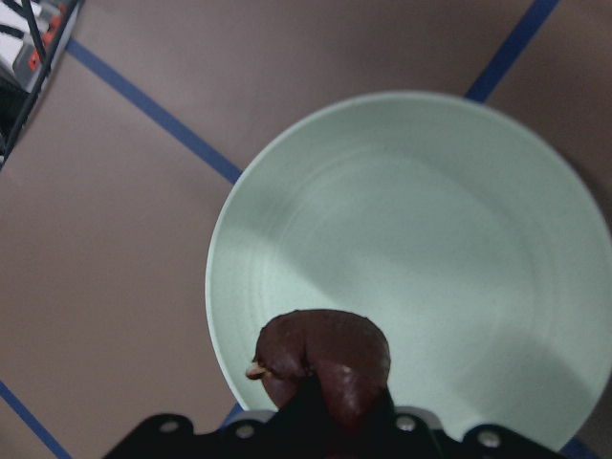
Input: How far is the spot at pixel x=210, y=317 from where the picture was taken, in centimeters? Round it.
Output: 23 centimeters
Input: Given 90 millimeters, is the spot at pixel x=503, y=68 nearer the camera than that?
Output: nope
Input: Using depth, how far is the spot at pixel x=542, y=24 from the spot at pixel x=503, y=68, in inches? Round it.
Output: 1 inch
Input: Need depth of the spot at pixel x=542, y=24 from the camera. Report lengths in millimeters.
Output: 209 millimeters
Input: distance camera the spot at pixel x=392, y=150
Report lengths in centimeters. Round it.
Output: 23 centimeters
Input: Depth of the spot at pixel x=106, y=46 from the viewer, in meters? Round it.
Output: 0.28 meters
